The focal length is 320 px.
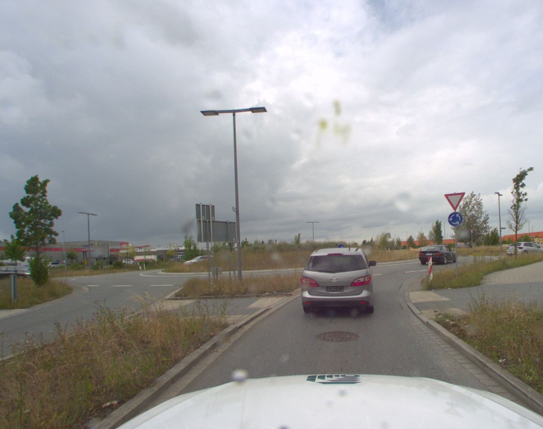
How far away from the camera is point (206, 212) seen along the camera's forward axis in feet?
46.8

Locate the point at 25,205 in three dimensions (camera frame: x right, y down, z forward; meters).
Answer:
(-12.84, -0.33, 20.22)

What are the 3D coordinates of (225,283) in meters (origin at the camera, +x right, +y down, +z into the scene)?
(-1.55, 2.49, 12.04)

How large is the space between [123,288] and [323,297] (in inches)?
542

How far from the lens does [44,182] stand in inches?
818

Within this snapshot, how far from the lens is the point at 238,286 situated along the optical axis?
12.1 meters

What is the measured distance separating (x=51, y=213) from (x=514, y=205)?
2818 cm

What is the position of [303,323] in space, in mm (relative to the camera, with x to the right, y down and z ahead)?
(733, 2403, 7082)

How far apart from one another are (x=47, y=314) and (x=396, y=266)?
17861mm

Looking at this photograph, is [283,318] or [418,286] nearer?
[283,318]

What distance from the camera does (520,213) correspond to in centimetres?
1902

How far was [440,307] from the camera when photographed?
634 centimetres

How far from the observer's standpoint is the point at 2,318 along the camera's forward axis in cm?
1099

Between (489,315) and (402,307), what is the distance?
11.1 feet

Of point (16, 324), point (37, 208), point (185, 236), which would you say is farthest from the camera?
point (185, 236)

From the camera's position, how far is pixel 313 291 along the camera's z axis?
7119 millimetres

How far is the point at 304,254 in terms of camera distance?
2792 cm

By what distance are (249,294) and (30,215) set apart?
52.6 feet

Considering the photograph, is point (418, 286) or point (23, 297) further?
point (23, 297)

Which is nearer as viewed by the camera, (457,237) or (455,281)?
(455,281)

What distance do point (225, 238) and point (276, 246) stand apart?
17.0 metres

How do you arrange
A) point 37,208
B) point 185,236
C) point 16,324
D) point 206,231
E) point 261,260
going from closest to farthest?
point 16,324 < point 206,231 < point 37,208 < point 261,260 < point 185,236

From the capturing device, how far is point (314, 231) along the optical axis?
61313mm
